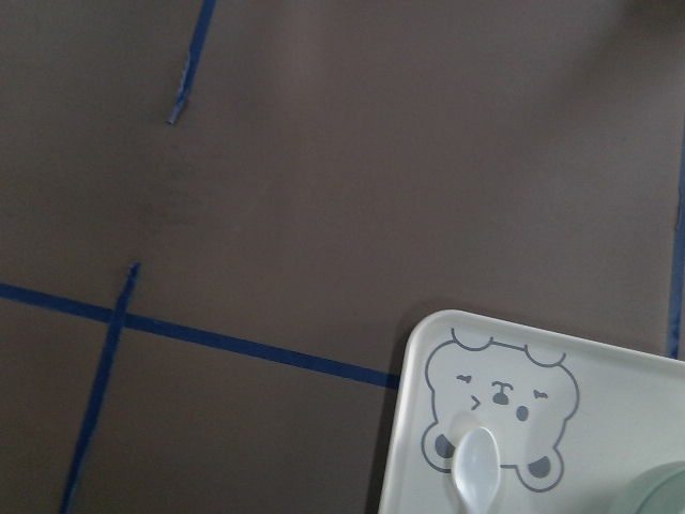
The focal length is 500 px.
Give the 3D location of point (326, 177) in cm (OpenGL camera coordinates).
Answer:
(-1.2, 6.3, -38.0)

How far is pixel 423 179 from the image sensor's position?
384 millimetres

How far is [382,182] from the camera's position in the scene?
0.382 metres

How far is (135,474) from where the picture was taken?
1.100ft

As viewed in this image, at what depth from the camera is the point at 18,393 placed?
34.0cm

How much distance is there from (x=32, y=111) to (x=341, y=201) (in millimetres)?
243

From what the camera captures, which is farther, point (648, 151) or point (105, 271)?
point (648, 151)

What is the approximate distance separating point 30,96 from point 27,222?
0.098 meters

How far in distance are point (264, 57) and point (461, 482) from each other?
346mm

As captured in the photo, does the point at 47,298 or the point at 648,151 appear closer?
the point at 47,298

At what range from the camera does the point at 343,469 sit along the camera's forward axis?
0.343 m

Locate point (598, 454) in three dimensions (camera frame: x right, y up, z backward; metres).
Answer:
(0.182, -0.139, -0.353)

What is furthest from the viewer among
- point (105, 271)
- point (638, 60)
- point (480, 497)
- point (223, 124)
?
point (638, 60)

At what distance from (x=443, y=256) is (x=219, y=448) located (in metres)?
0.210

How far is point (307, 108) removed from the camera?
388mm

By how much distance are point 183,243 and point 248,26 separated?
182 mm

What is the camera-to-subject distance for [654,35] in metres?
0.418

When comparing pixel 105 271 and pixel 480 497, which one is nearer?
pixel 480 497

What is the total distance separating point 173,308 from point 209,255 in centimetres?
4.5

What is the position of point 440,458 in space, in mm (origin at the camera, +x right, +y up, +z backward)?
(68, -138, -346)

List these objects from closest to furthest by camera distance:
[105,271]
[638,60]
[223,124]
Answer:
[105,271]
[223,124]
[638,60]

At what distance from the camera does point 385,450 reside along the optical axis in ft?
1.138

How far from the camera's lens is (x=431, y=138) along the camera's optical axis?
0.390 metres
